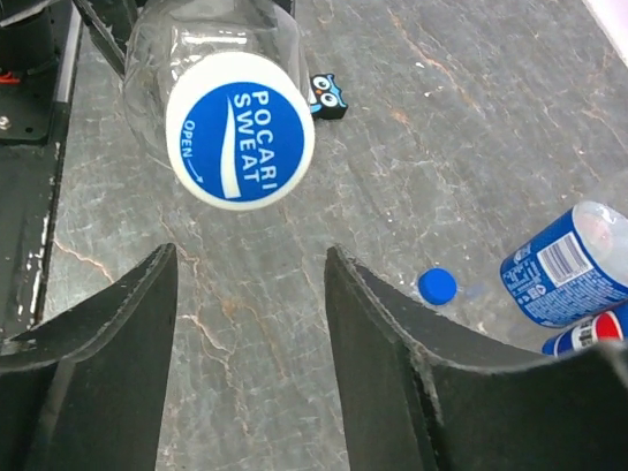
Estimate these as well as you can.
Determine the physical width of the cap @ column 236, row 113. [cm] 2.9 cm wide.
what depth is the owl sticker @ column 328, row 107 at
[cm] Roughly 49.5 cm.
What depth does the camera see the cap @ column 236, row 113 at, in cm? 9.4 cm or so.
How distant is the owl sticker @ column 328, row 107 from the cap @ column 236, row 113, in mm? It's about 414 mm.
